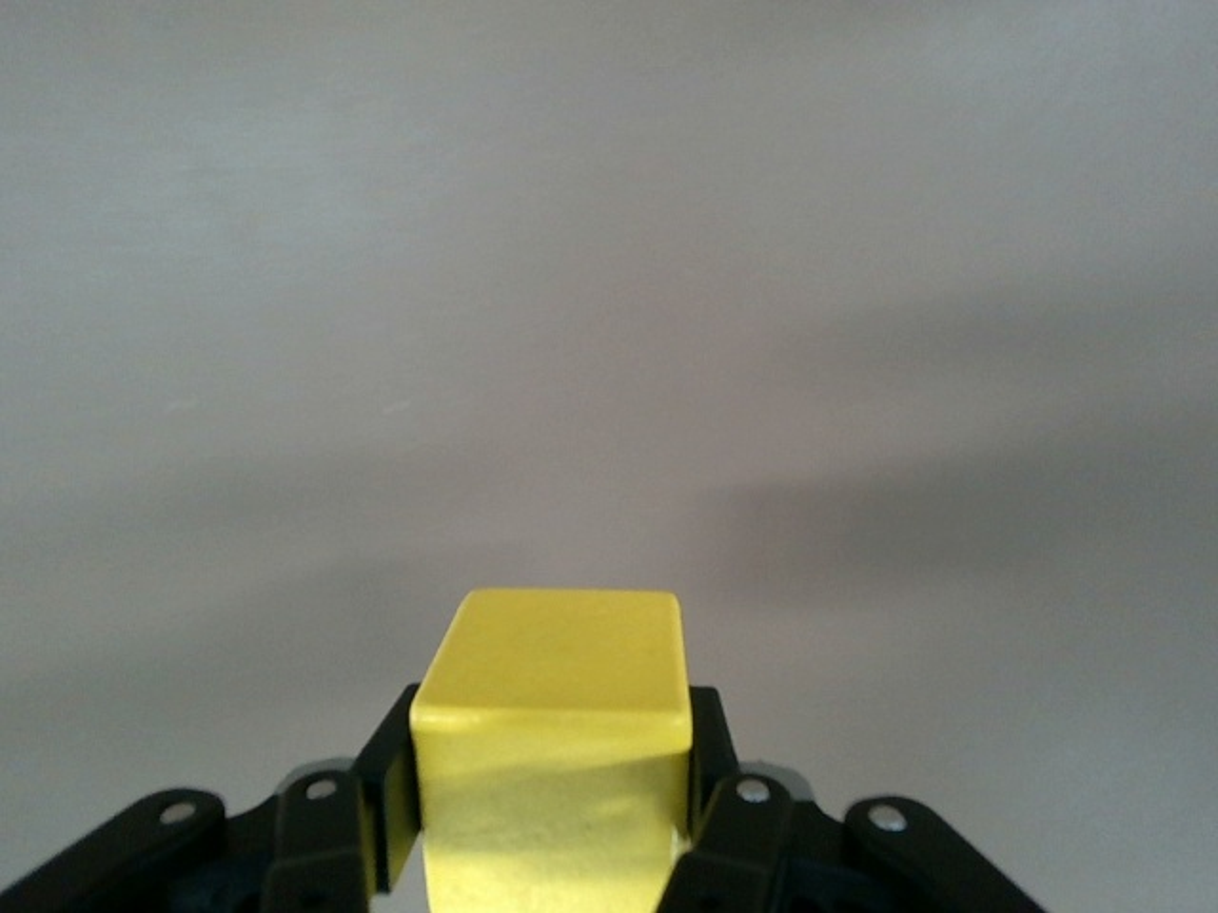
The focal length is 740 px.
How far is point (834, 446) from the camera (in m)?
0.317
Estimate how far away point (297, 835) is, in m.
0.104
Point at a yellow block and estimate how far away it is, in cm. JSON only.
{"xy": [552, 727], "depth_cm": 12.8}
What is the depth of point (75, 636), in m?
0.366
